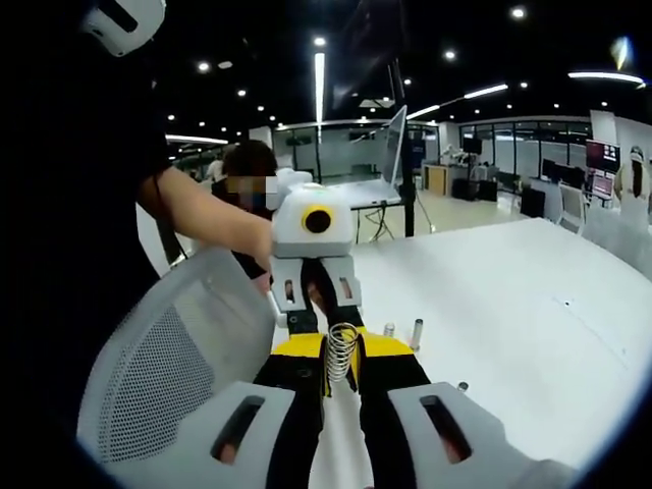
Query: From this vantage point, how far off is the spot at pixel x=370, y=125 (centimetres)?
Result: Roughly 487.2 centimetres.
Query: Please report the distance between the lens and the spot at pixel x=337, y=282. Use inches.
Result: It's 7.5 inches away.
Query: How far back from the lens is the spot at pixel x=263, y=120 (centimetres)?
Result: That's 498.9 centimetres.
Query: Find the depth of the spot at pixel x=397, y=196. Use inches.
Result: Approximately 21.4 inches.
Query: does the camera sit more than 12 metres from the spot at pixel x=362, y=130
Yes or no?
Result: No.
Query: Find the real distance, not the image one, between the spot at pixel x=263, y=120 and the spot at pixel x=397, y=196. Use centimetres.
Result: Close to 581.7 centimetres.
